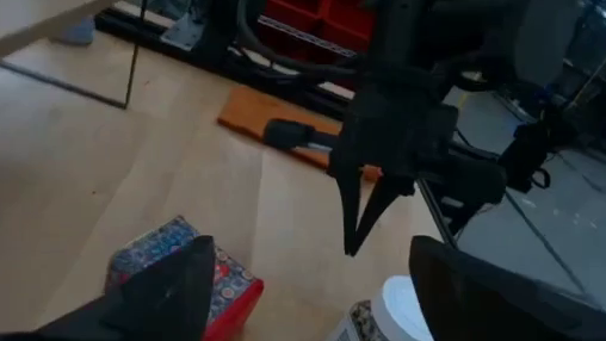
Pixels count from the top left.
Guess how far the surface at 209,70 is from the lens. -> 61.4 centimeters
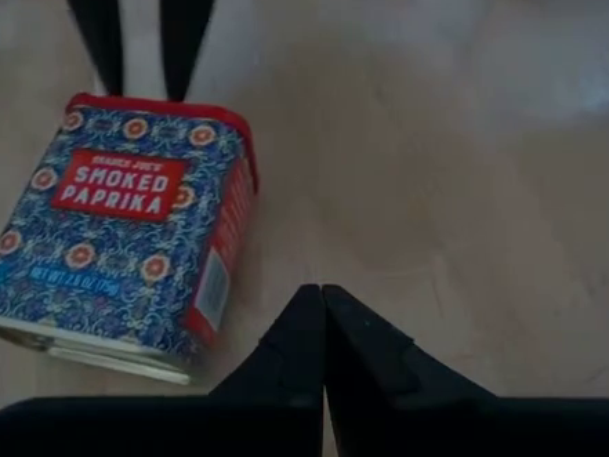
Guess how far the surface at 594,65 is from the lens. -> 22.0 centimeters
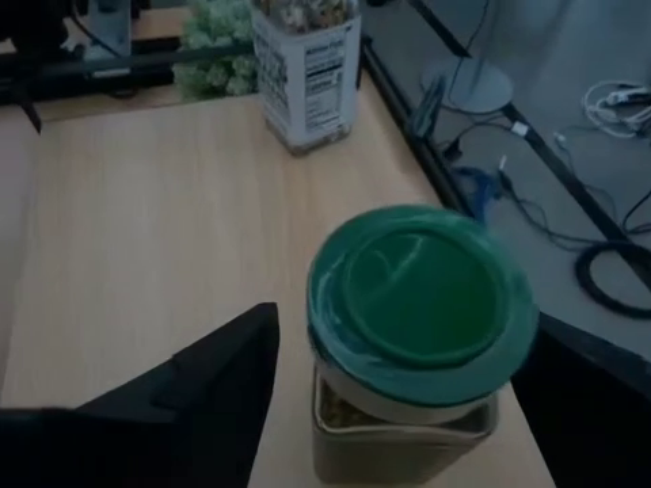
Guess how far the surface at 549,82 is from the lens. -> 192.2 centimeters
